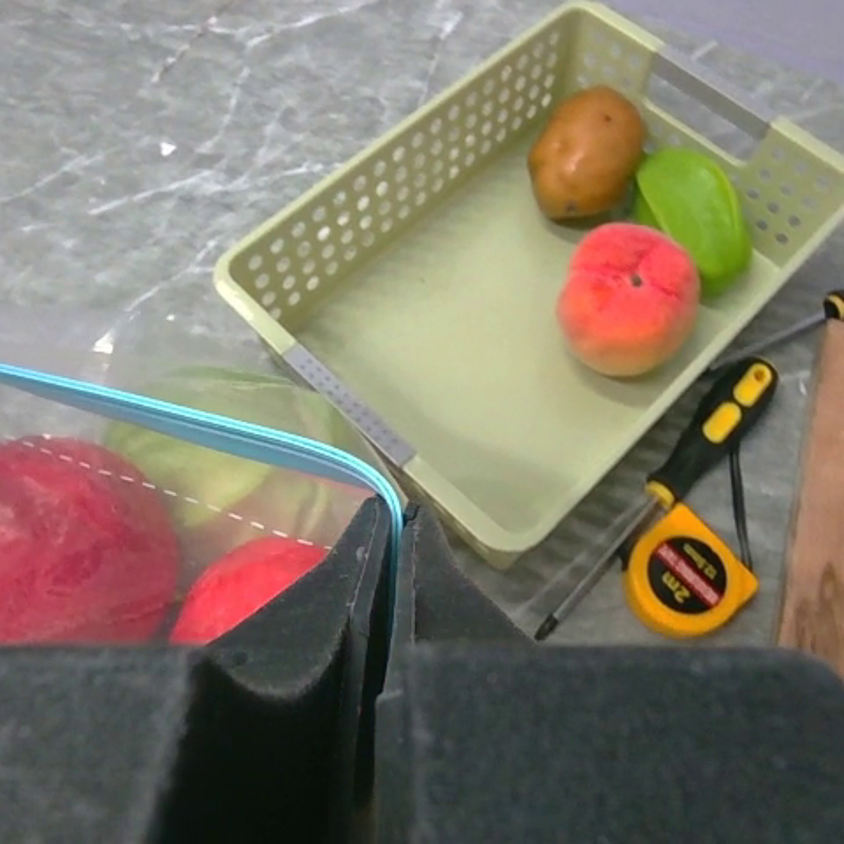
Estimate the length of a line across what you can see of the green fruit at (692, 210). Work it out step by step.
True size ≈ 8.9 cm
Opposite edges: (646, 158), (745, 268)
Apparent size = √((745 − 646)² + (268 − 158)²) = 148 px
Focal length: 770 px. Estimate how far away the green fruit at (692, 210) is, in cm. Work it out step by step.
Depth = focal length × true size / apparent size = 770 × 8.9 / 148 = 46.3 cm
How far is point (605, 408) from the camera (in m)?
0.435
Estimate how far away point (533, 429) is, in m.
0.430
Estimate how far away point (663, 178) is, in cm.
44.9
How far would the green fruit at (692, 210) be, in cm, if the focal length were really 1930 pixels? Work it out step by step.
Depth = focal length × true size / apparent size = 1930 × 8.9 / 148 = 116.1 cm
